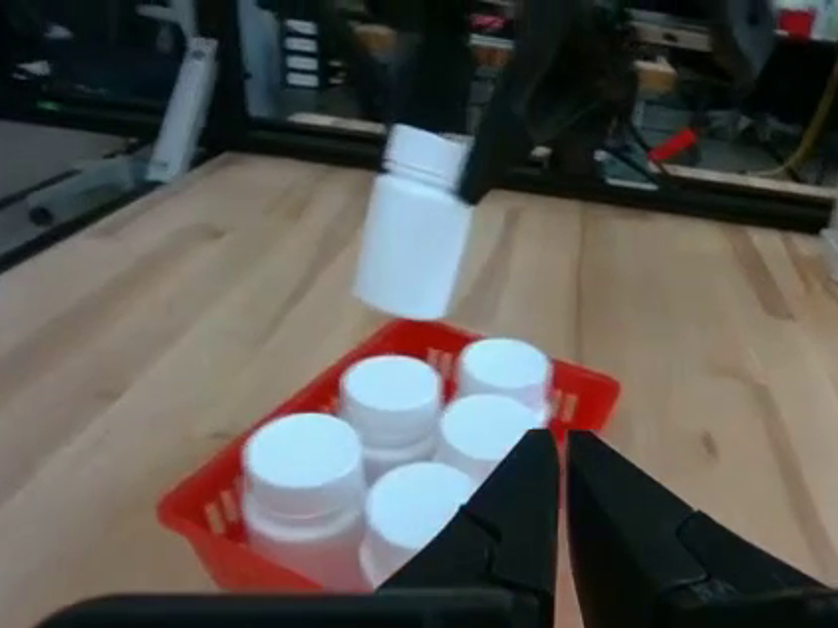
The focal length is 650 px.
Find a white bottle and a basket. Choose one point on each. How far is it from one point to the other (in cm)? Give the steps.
White bottle: at (302, 454), depth ≈ 20.4 cm
Basket: at (201, 507), depth ≈ 20.7 cm
Offset in the image plane ≈ 3.8 cm
Depth offset = 20.7 - 20.4 = 0.3 cm
Straight-line distance = √(offset in the image plane² + depth offset²) = √(3.8² + 0.3²) = 3.8 cm
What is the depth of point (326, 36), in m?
0.611
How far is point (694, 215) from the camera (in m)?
0.662
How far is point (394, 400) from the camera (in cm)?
23.3
